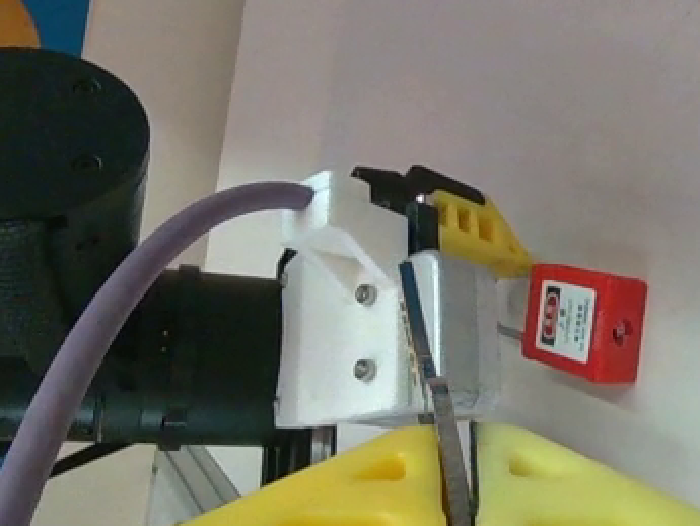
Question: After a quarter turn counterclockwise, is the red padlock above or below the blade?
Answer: above

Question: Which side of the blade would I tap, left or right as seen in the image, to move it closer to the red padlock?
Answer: left

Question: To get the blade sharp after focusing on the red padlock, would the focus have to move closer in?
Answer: yes

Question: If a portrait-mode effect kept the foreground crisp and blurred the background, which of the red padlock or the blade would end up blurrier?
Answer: the red padlock

